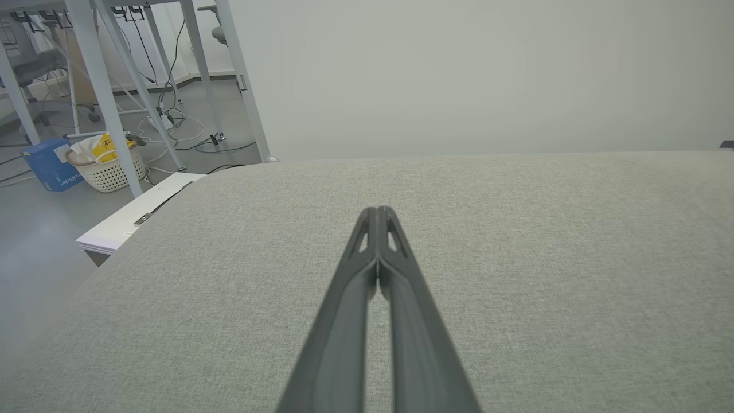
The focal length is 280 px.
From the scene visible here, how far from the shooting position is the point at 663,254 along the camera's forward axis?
25.3 cm

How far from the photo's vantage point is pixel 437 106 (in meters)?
0.640

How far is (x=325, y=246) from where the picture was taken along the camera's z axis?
29.6cm

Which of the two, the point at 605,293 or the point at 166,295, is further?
the point at 166,295

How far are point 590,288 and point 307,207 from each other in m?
0.301

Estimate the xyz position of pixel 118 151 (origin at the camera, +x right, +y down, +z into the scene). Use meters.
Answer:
(-0.863, -0.154, 0.941)

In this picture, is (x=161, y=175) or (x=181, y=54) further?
(x=181, y=54)

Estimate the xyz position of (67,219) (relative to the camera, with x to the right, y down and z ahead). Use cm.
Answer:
(-124.4, 9.9, 110.0)

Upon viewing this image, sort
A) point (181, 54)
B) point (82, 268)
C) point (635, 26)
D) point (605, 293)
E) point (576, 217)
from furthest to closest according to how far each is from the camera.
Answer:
1. point (181, 54)
2. point (82, 268)
3. point (635, 26)
4. point (576, 217)
5. point (605, 293)

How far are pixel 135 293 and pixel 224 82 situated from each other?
312.3cm

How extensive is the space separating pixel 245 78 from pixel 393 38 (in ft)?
1.162

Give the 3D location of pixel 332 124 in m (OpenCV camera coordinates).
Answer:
(-0.086, -0.178, 0.695)

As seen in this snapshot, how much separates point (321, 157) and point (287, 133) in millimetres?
107

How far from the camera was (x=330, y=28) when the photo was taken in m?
0.569

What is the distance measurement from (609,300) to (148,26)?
3017 mm

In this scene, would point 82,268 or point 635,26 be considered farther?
point 82,268

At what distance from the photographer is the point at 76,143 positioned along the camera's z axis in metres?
1.234

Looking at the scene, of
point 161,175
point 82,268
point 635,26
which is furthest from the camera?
point 161,175

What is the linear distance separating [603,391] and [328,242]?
0.815 ft

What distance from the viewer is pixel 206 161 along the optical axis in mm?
1388

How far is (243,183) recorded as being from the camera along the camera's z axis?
43.4cm

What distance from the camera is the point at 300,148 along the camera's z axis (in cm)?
74.6

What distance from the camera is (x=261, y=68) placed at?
63.3 centimetres
